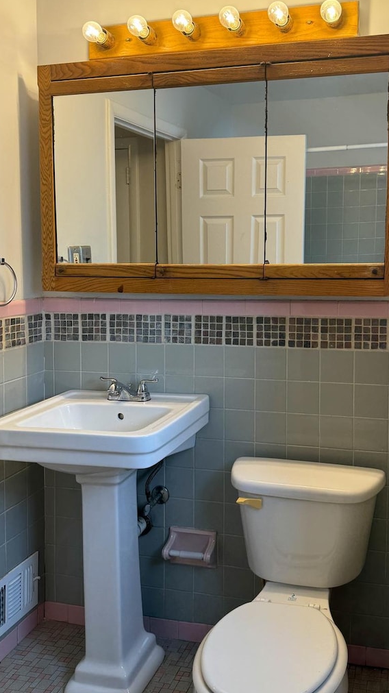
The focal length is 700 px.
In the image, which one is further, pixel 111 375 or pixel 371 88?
pixel 111 375

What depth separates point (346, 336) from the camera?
2241 mm

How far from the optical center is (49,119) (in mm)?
2339

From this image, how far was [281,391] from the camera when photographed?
232cm

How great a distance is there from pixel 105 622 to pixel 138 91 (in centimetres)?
168

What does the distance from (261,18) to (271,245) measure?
27.8 inches

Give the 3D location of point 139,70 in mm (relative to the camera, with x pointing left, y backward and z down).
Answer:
(175, -2230, -874)

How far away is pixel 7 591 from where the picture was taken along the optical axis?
237cm

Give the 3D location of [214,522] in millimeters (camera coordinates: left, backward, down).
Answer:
(-68, -2438, 612)

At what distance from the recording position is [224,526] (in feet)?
7.96

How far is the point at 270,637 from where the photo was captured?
1765 mm

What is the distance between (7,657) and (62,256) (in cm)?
137

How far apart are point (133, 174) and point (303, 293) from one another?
679 mm

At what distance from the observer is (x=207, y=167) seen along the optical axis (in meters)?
2.21

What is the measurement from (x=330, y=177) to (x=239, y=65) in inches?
17.4

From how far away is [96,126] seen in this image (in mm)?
2322

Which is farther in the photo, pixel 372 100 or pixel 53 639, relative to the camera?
pixel 53 639

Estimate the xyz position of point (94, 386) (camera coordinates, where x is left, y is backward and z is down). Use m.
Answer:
(0.36, -2.54, 0.15)

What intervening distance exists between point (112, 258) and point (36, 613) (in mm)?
1342

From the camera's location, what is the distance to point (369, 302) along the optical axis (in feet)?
7.23
